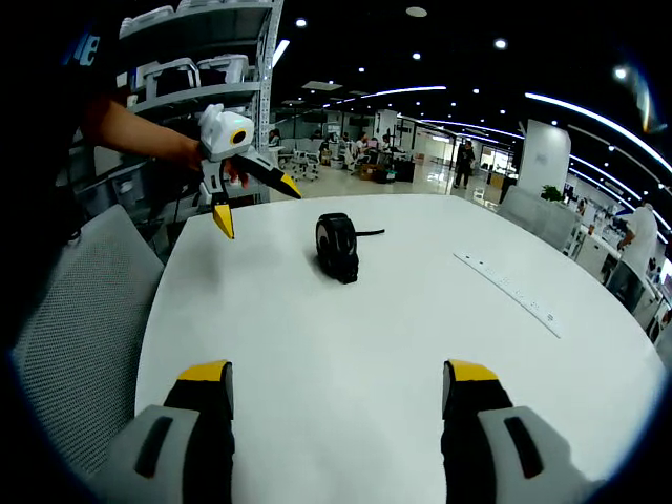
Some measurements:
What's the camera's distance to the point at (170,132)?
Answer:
It's 23.7 centimeters away.
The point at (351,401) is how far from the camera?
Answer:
It's roughly 17.9 centimeters from the lens.
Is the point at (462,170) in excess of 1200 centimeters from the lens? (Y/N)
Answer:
N
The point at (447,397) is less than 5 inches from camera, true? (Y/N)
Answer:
Y
